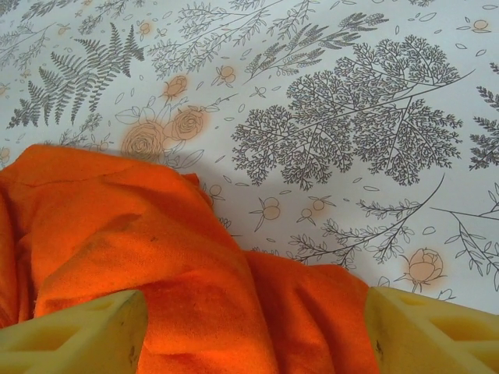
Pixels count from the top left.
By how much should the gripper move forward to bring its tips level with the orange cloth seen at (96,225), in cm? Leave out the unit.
11.5
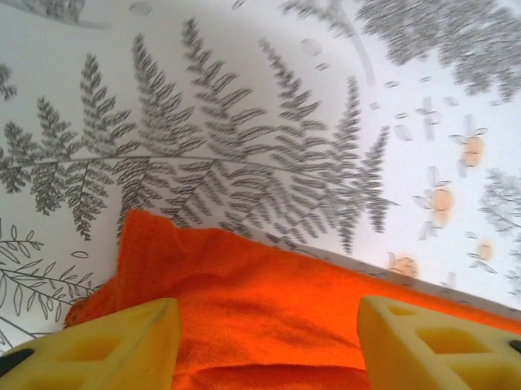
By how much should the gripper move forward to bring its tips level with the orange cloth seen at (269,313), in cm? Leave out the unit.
2.1
